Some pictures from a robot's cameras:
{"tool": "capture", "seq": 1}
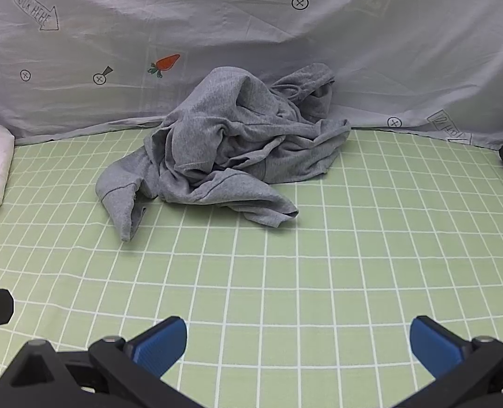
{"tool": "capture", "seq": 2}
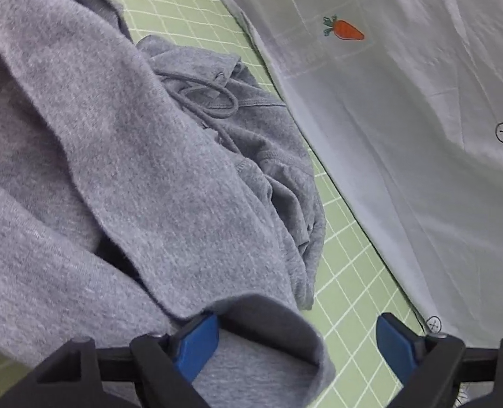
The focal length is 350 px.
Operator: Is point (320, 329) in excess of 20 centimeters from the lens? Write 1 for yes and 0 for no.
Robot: 1
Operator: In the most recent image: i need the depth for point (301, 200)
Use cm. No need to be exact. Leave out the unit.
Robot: 32
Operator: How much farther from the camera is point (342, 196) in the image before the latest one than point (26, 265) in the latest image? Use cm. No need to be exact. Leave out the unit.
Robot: 36
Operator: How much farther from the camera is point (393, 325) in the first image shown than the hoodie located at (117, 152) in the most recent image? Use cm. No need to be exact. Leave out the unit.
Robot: 15
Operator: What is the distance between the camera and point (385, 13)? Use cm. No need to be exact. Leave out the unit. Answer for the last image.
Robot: 41
